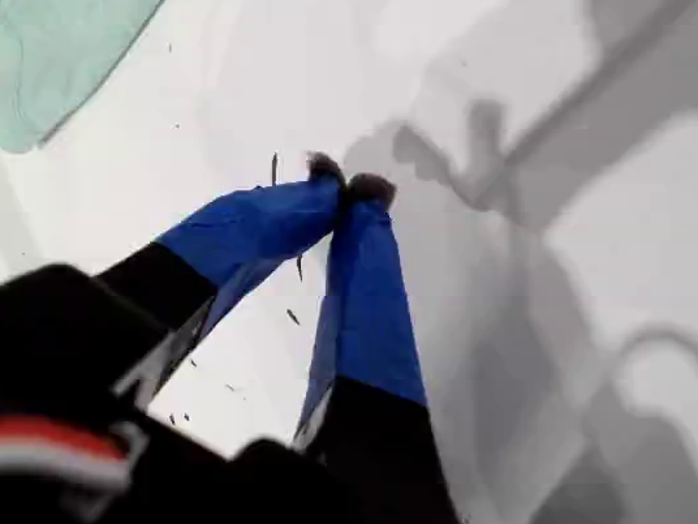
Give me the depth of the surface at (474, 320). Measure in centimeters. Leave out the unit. 16.5
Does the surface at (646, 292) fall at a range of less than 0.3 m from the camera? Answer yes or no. yes
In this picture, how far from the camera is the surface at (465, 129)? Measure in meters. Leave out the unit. 0.160
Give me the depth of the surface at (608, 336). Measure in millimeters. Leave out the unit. 150
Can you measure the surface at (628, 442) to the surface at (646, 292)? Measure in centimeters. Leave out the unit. 3.6
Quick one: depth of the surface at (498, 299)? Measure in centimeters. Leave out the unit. 16.1
